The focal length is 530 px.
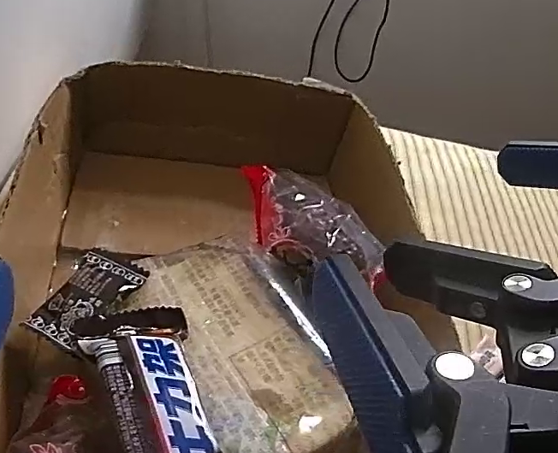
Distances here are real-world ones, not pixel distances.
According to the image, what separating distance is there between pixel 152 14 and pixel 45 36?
0.37 metres

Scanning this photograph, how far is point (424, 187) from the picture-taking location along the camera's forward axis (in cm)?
35.3

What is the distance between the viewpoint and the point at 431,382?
0.264 ft

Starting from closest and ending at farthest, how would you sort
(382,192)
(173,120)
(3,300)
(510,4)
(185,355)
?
(3,300), (185,355), (382,192), (173,120), (510,4)

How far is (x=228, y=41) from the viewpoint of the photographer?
670 mm

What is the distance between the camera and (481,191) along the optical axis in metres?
0.37

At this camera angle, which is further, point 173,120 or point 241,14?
point 241,14

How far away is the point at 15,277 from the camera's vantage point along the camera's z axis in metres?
0.19

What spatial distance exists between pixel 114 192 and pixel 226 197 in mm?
64

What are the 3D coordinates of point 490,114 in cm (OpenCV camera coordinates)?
(32.3, -15.0, 73.6)

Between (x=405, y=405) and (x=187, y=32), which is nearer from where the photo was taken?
(x=405, y=405)

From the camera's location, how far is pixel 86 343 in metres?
0.17

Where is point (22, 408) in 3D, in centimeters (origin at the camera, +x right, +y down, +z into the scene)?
(-9.4, 7.5, 18.0)

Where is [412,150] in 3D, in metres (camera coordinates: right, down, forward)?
(0.099, -0.052, 0.377)

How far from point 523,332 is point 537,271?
0.067 ft

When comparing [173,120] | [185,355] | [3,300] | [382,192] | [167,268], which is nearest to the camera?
[3,300]

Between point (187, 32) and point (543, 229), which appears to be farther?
point (187, 32)

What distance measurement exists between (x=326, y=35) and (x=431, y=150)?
346mm

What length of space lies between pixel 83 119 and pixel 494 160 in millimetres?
310

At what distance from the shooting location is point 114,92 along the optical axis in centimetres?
27.7

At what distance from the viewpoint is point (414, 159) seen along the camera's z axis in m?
0.37

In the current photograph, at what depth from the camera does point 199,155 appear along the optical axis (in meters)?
0.31
